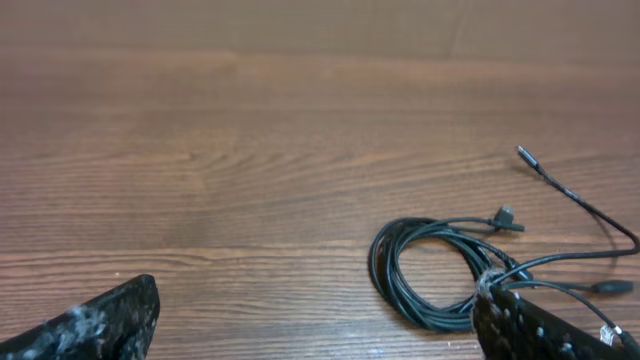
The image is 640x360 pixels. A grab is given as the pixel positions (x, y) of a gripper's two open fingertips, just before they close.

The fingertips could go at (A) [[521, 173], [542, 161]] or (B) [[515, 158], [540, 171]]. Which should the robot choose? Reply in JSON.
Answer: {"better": "A", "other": "too_narrow"}

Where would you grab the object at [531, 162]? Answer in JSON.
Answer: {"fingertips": [[506, 168], [549, 161]]}

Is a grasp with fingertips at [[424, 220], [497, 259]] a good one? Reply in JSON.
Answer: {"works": false, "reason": "slips"}

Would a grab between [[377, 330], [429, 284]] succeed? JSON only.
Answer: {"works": true}

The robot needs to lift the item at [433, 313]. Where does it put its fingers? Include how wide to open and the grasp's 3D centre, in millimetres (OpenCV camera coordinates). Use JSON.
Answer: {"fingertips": [[440, 211], [460, 273]], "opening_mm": 68, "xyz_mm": [121, 56, 305]}

